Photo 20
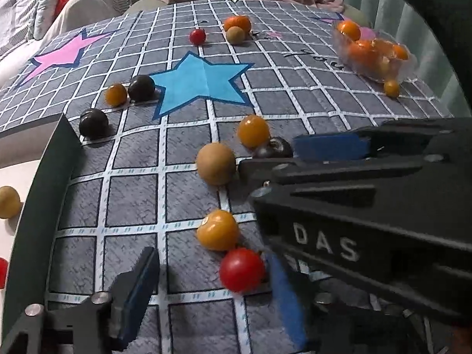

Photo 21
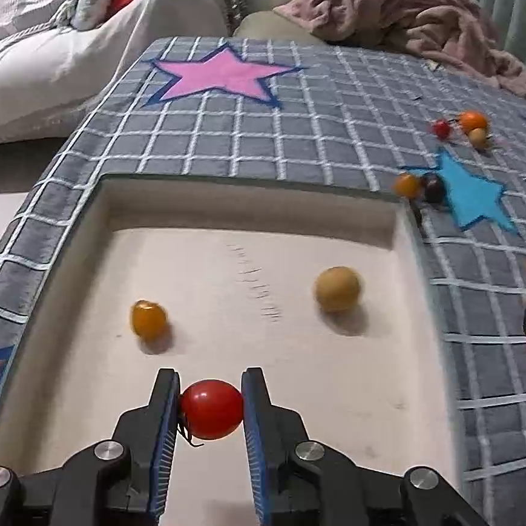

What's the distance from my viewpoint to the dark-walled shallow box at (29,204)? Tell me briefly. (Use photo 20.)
Depth: 11.2 centimeters.

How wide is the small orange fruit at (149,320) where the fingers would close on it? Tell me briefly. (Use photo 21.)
Approximately 2.1 centimeters.

